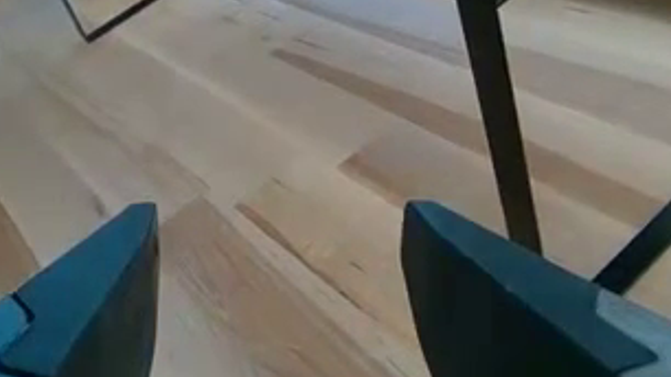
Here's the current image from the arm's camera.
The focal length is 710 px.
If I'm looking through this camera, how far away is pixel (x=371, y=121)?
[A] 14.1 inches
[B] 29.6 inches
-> [A] 14.1 inches
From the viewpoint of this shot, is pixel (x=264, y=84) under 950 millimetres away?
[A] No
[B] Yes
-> [B] Yes
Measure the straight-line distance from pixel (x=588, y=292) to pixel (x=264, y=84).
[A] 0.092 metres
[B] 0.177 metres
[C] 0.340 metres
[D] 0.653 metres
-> [C] 0.340 metres
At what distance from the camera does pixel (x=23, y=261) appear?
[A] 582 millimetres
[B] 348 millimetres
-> [B] 348 millimetres
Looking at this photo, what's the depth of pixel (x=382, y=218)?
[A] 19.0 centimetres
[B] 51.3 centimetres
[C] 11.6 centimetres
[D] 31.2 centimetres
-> [D] 31.2 centimetres
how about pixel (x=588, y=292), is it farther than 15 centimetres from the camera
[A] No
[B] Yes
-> [A] No
